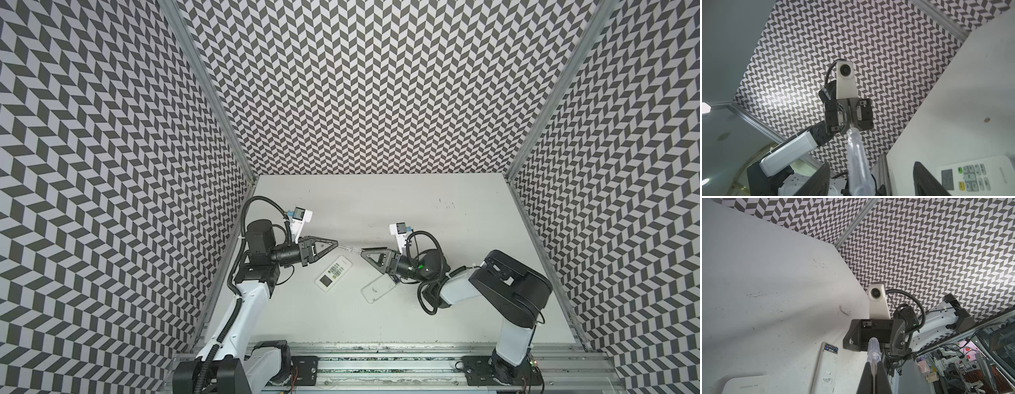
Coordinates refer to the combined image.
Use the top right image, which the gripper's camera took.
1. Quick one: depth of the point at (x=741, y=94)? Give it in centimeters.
About 67.5 centimeters.
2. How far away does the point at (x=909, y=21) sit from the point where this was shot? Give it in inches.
It's roughly 22.2 inches from the lens.
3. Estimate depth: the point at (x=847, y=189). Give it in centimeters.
Close to 37.5 centimeters.
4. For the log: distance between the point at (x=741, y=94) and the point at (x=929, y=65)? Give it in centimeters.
Around 113.5 centimeters.
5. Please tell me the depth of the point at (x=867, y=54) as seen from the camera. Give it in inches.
The depth is 23.5 inches.
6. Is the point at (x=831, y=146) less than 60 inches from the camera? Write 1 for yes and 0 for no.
1
